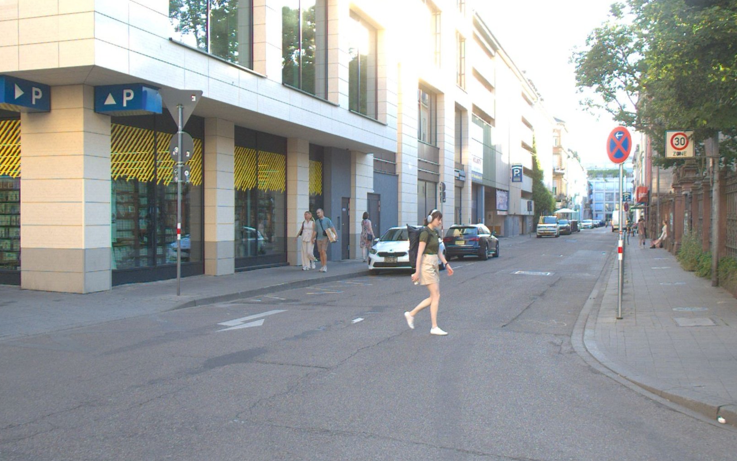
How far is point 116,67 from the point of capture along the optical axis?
12605mm

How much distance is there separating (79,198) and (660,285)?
13.2 meters

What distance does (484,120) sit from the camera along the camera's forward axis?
58.1 meters

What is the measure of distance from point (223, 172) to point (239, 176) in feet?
4.25

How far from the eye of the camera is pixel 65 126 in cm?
1409

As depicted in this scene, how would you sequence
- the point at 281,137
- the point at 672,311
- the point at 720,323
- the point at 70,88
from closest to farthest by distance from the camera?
the point at 720,323, the point at 672,311, the point at 70,88, the point at 281,137

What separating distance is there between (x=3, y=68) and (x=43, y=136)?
5.63ft

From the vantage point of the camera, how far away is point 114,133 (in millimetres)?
14916

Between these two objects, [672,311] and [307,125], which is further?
[307,125]

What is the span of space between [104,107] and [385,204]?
1816 cm

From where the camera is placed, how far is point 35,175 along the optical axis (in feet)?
47.0

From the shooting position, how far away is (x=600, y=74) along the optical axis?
39359 mm

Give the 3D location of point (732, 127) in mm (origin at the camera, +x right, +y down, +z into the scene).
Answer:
(6421, -1729, 12915)

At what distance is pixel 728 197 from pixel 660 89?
318cm

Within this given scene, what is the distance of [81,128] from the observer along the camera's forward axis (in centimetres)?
1397

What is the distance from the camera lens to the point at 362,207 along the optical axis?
28.0m

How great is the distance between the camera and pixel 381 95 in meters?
27.2

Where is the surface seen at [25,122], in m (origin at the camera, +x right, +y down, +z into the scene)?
(-6.69, -2.01, 14.36)

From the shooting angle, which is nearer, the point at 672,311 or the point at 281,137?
the point at 672,311

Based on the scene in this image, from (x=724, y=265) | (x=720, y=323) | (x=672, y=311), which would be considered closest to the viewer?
(x=720, y=323)

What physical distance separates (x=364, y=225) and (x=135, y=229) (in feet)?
46.1

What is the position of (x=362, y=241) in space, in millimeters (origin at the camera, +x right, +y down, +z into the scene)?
(-224, 392, 27822)

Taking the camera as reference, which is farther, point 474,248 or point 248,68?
point 474,248
